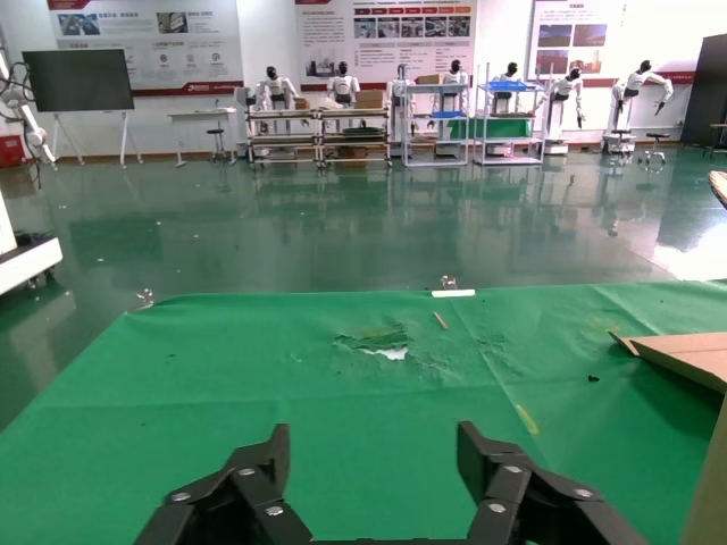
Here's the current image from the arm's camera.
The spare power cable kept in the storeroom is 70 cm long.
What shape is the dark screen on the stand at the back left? Rectangular
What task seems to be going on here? No clear task; the gripper is empty over the table
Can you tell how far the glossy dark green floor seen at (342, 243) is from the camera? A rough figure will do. Around 10 feet.
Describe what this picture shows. A black two-fingered gripper is held over a table covered in torn green material, with a row of white and black robots, shelves and wall posters across a shiny green floor.
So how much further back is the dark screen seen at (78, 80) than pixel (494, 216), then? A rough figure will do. Around 6 feet.
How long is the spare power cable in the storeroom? The spare power cable is 70 cm long.
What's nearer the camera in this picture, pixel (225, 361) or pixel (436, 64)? Pixel (225, 361).
